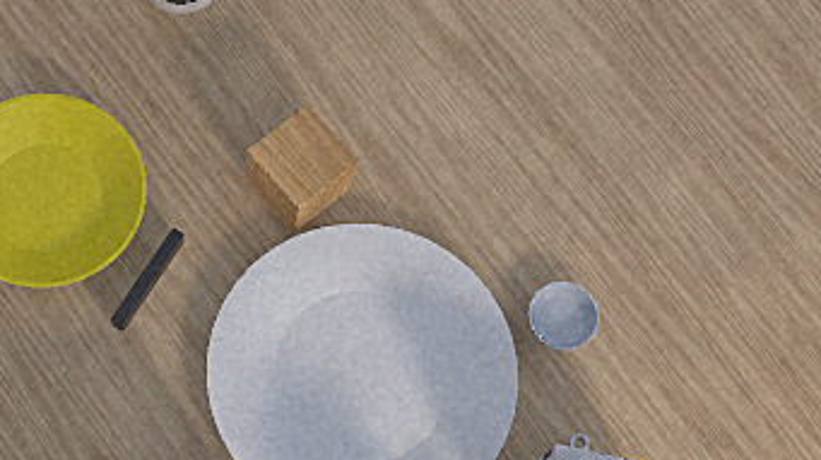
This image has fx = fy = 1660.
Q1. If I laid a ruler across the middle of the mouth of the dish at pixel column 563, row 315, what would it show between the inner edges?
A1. 0.048 m

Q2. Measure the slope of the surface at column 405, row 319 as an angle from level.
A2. 1°

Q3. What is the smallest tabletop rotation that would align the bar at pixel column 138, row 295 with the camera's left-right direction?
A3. 59°

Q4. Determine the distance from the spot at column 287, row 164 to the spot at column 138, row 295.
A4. 0.139 m

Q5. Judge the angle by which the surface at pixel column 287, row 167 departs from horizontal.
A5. 0°

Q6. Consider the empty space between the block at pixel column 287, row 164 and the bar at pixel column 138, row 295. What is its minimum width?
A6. 0.066 m

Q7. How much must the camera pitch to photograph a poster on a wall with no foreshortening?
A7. 70°

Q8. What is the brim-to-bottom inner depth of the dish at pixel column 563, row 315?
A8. 0.014 m

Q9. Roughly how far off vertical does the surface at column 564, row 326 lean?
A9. 90°

